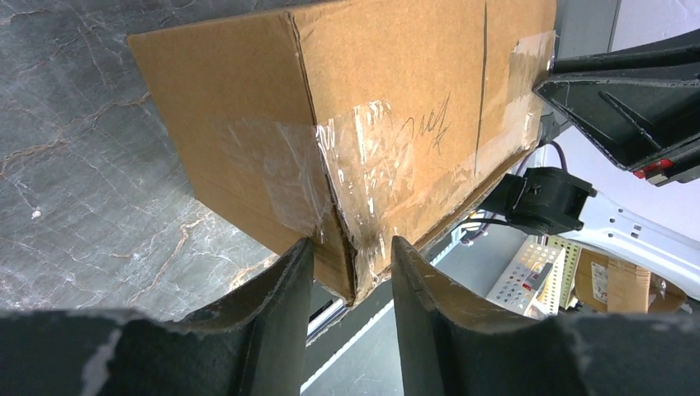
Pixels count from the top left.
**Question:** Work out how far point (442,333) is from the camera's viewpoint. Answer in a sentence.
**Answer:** The distance from the camera to point (442,333) is 2.4 in.

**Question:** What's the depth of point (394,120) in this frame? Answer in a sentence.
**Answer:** From the look of it, point (394,120) is 5.3 in from the camera.

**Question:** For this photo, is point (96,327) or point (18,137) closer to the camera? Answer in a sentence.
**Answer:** The nearer to the camera, of point (96,327) and point (18,137), is point (96,327).

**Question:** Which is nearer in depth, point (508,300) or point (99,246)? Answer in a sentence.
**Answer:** Comparing point (508,300) with point (99,246), the nearer to the camera is point (99,246).

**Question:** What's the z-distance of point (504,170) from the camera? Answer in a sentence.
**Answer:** The z-distance from the camera to point (504,170) is 8.9 in.

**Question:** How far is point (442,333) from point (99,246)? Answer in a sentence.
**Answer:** A string stretched from point (442,333) to point (99,246) would measure 9.2 in.

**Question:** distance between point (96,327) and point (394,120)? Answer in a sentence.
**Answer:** Between point (96,327) and point (394,120), the distance is 4.6 in.

